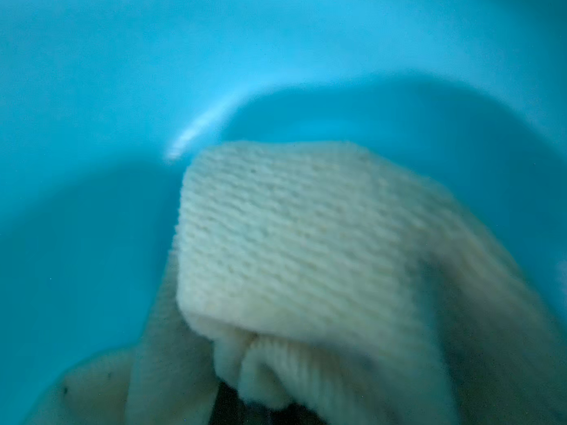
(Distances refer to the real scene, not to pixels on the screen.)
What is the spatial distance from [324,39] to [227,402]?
0.295 ft

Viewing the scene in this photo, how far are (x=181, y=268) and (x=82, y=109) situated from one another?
0.048 metres

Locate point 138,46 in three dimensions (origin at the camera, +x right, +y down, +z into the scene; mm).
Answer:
(-36, -39, 65)

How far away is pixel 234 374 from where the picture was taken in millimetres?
78

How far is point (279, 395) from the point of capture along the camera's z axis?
7.3 centimetres

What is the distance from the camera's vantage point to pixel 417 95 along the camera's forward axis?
68mm

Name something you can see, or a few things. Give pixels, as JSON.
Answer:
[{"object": "bunched cloth", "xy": [300, 240]}]

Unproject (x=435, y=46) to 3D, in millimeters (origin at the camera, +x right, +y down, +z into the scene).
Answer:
(32, -33, 65)

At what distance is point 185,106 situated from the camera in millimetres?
73

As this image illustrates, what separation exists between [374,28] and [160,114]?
0.056 meters

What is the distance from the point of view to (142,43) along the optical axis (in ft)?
0.214

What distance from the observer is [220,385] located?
0.082 m

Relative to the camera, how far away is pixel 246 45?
6.7cm

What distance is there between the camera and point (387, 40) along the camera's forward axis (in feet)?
0.212
